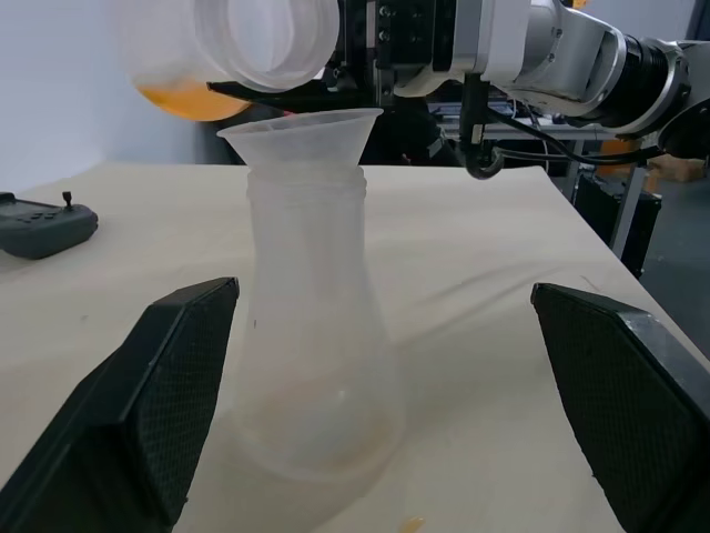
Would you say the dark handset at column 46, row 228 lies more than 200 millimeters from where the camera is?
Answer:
Yes
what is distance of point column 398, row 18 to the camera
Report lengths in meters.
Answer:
Approx. 0.198 meters
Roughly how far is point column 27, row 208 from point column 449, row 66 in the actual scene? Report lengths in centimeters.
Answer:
Approx. 53.2 centimeters
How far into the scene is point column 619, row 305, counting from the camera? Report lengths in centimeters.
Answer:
Approx. 7.8 centimeters
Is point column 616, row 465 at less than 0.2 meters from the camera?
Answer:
Yes
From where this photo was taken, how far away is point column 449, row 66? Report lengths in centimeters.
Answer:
Approx. 21.5 centimeters
